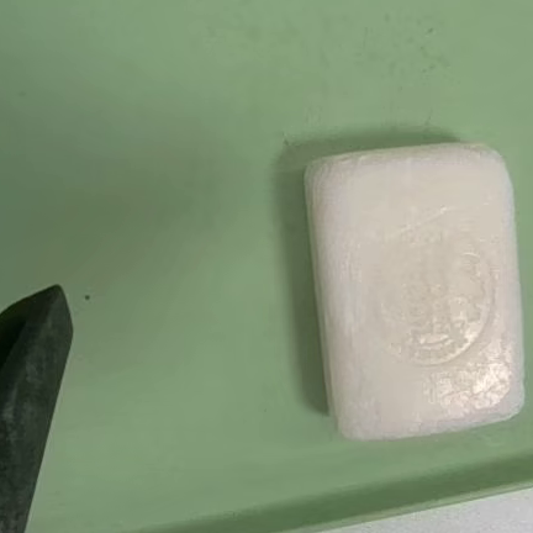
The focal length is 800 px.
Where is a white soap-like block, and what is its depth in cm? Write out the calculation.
Position in the image: (417, 291)
Opposite edges: (404, 147), (433, 434)
Apparent span = sqrt((433 - 404)^2 + (434 - 147)^2) = 288 px
Actual span: about 8.6 cm
Depth = focal length * actual span / apparent span = 800 * 8.6 / 288 = 23.9 cm
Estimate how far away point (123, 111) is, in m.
0.246
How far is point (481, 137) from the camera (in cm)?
25.9
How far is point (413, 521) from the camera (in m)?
0.275
